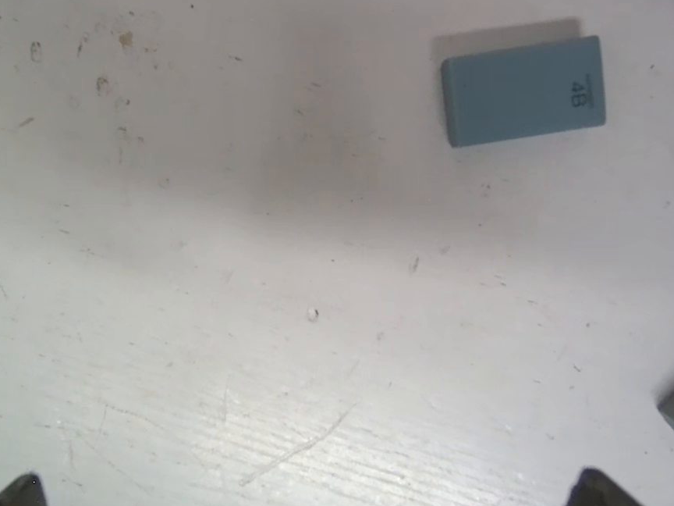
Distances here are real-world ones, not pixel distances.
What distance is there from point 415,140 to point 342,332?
0.199 ft

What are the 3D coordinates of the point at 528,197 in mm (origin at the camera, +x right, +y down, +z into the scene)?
(59, -17, 166)

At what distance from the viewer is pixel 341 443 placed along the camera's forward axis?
0.177 m

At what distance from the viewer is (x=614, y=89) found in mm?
162

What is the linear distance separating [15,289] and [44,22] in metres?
0.077

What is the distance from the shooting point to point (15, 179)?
0.155 meters

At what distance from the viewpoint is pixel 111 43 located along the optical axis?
0.493 ft

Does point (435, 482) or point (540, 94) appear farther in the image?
point (435, 482)

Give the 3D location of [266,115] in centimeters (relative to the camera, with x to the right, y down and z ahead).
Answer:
(-2.2, -4.0, 15.7)

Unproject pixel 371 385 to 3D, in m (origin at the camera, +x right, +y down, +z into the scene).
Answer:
(0.011, 0.039, 0.174)

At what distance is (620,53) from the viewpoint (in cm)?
16.0

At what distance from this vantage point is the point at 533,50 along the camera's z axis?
0.150 metres

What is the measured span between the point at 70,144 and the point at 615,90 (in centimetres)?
16.8

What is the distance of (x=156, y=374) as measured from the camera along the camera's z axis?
169 mm

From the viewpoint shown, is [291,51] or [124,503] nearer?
[291,51]

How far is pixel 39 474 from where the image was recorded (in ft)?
0.565

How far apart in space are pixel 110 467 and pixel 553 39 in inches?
7.41

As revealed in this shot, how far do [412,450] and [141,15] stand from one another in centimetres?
15.4

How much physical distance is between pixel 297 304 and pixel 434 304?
4.3cm

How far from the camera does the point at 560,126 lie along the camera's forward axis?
6.07 inches
